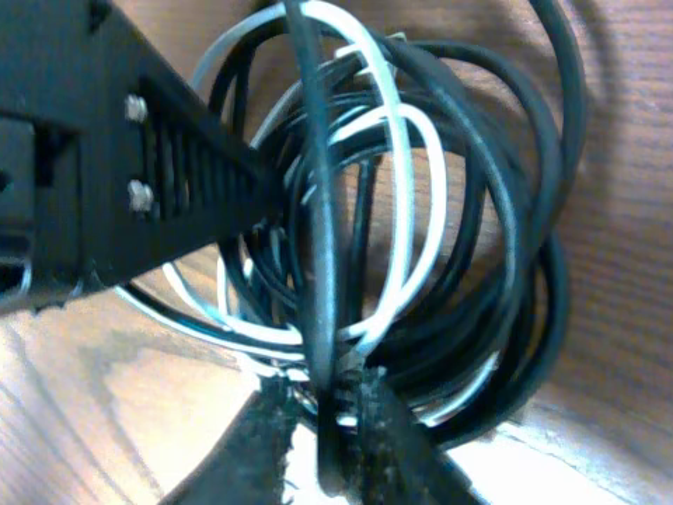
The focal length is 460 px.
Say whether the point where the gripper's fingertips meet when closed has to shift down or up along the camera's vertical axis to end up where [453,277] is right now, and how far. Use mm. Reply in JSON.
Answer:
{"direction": "up", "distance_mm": 28}

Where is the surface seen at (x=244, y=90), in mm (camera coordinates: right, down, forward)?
(-36, -64, 177)

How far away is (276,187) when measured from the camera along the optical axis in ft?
0.49

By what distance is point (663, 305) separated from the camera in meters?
0.11

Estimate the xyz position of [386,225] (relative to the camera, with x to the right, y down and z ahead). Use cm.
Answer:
(1.6, -0.9, 14.8)

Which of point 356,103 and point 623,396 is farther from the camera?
point 356,103

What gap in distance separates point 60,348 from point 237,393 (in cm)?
11.6

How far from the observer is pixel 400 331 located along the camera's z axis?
0.426 feet

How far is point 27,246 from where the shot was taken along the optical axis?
61 millimetres

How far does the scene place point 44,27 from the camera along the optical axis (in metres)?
0.07

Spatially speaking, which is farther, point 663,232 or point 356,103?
point 356,103

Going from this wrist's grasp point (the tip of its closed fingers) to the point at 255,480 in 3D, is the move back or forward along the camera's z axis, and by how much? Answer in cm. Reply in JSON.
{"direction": "back", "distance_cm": 3.7}

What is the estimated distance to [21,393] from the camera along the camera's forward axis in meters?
0.24

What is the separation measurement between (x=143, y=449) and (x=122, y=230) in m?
0.14

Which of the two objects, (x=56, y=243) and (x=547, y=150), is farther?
(x=547, y=150)

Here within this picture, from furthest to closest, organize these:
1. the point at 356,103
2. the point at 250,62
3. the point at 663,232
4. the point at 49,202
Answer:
the point at 250,62 > the point at 356,103 > the point at 663,232 > the point at 49,202

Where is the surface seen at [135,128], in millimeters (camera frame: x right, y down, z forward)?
(-45, -28, 100)

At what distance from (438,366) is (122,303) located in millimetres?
151

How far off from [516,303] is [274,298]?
0.07 m

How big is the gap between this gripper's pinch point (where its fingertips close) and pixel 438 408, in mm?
48

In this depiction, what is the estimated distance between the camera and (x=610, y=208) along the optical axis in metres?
0.12

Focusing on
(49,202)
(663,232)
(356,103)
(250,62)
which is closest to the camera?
(49,202)

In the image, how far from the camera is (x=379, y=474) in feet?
0.20

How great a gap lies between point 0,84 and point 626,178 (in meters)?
0.14

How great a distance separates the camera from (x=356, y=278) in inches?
5.76

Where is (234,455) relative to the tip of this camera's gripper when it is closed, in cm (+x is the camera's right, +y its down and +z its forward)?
(-0.9, -0.6, -3.1)

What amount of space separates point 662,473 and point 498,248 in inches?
2.57
